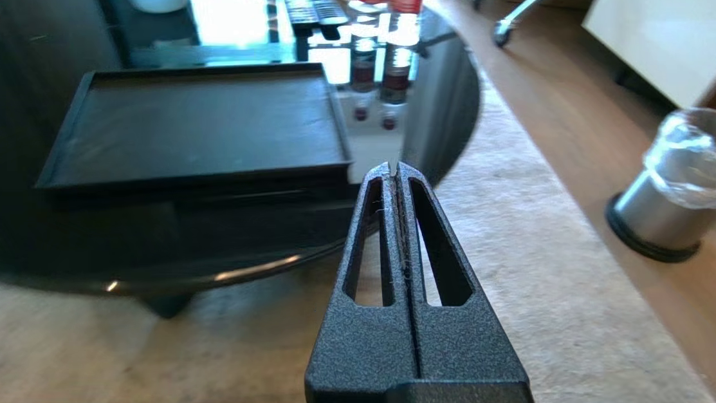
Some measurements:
The spot at pixel (165, 379) is how far from the camera in meters? Return JSON.
Answer: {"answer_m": 0.77}
what's the real distance the spot at pixel (165, 379) to the spot at pixel (143, 357)
[meters] Return JSON.
Answer: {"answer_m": 0.06}
please estimate depth for the spot at pixel (112, 360)
[meters] Return JSON.
Answer: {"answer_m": 0.78}
Where along the depth axis is the spot at pixel (424, 140), counting from the camera in meters? Return JSON.
Answer: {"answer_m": 0.59}
